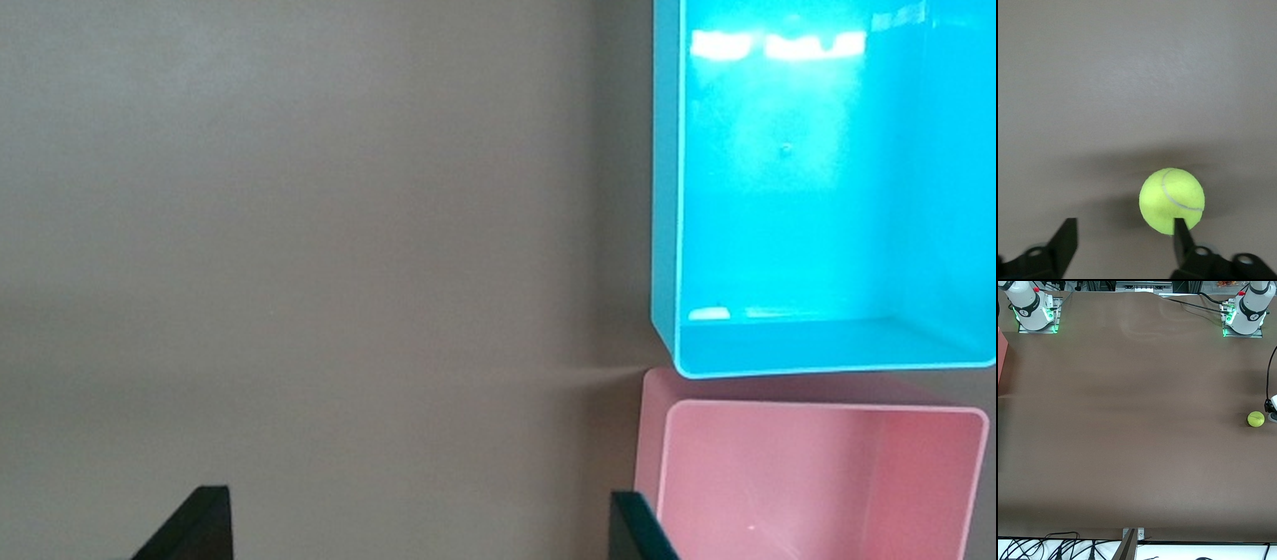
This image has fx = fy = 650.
### Is the separation between the blue bin at column 822, row 351 and the tool tip below 20 centimeters? (Y/N)
N

